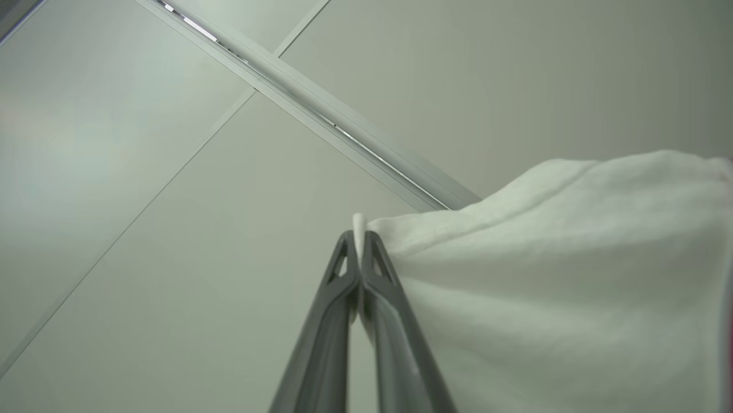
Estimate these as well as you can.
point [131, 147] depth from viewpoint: 18.5 in
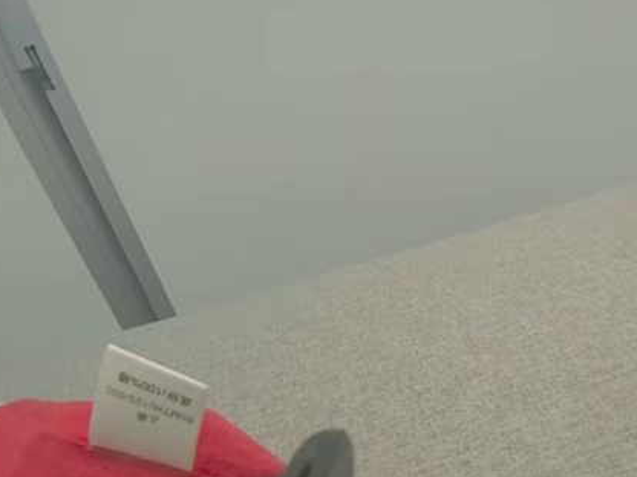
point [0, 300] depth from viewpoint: 30.8 in
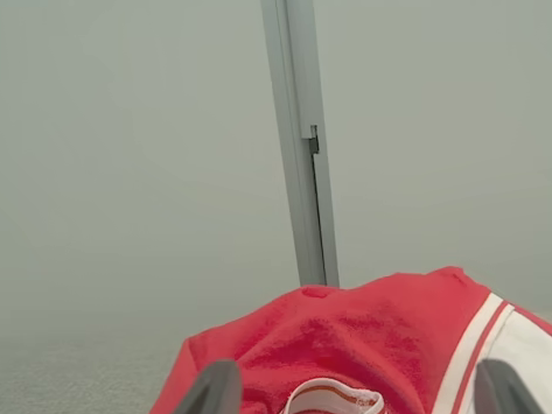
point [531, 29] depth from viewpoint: 26.3 in
